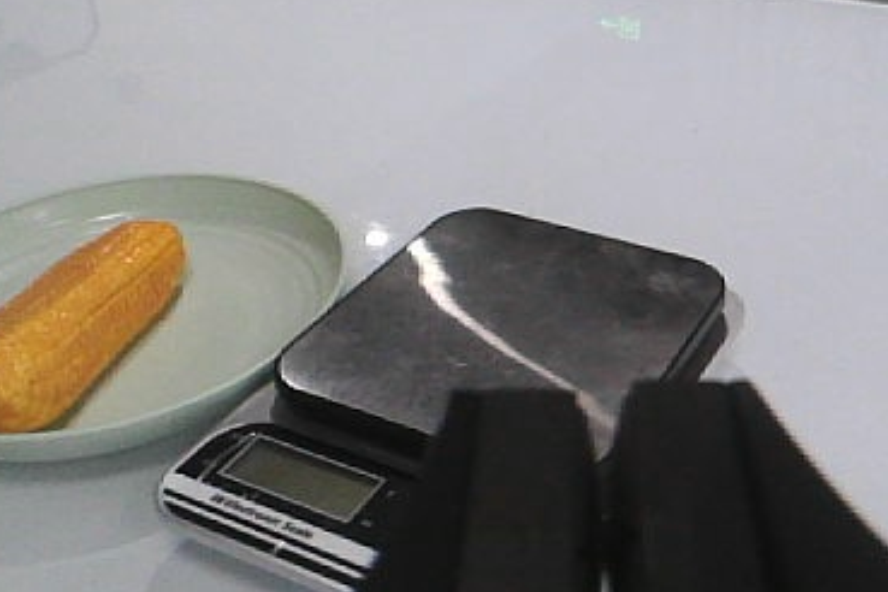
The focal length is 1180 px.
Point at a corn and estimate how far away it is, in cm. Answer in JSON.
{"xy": [18, 371], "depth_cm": 43.3}
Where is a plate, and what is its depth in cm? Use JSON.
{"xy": [263, 251], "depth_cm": 56.1}
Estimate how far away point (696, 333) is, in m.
0.451
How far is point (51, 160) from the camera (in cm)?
67.6
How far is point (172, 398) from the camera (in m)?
0.465
